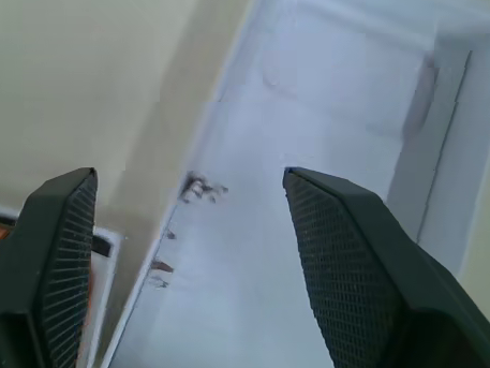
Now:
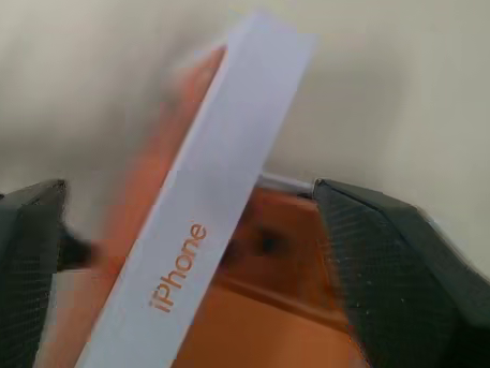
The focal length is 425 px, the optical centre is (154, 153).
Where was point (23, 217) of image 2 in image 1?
on the gripper
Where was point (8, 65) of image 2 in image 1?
out of view
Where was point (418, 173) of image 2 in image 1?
[161, 188]
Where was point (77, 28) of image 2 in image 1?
out of view
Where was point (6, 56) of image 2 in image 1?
out of view
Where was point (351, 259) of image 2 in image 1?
on the gripper
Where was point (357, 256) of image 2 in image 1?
on the gripper
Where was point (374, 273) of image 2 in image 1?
on the gripper
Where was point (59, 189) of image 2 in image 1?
on the gripper
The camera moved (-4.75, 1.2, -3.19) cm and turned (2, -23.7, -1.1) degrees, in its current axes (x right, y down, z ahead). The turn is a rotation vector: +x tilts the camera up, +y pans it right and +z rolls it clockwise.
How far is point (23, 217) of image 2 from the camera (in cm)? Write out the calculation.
Match in image 1: it moves with the camera, so can't triangulate
Depth by eye ≈ 7.5 cm
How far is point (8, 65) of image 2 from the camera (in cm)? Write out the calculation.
Match in image 1: out of view, so can't triangulate
Depth by eye ≈ 30.8 cm
